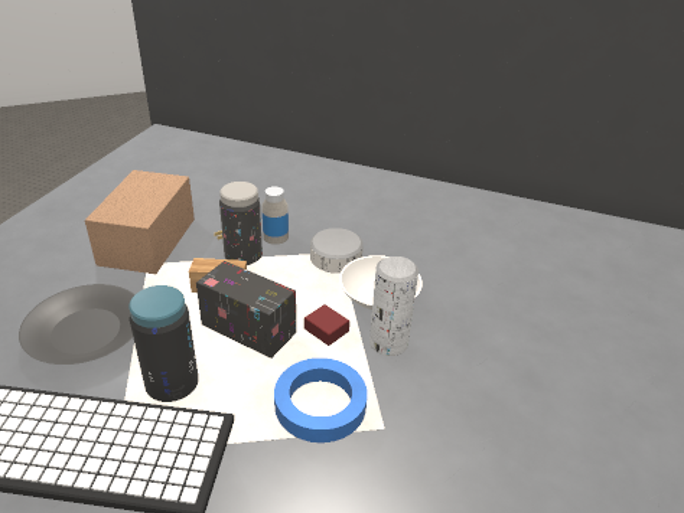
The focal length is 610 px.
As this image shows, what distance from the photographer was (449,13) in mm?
1038

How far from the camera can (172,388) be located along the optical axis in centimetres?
71.8

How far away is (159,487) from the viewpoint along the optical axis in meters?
0.625

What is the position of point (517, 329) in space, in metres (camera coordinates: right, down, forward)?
(0.250, 0.104, 0.872)

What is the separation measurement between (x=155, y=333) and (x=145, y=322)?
0.057 ft

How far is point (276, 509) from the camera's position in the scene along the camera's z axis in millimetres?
631

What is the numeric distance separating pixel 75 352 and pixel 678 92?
0.990m

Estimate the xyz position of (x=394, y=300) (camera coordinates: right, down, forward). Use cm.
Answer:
(6.5, 5.5, 75.6)

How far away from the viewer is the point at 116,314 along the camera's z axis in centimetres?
85.6

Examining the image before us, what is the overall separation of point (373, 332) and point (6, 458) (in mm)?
452

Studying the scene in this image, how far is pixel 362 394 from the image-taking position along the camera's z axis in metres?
0.730

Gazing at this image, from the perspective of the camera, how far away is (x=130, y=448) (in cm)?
66.2

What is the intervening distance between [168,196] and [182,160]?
309 millimetres

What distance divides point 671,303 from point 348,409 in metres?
0.551

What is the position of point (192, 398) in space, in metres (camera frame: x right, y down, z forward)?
(-0.185, 0.176, 0.744)

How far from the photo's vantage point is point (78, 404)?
0.708 m

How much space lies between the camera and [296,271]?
3.149ft

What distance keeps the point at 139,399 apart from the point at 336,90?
0.715 m
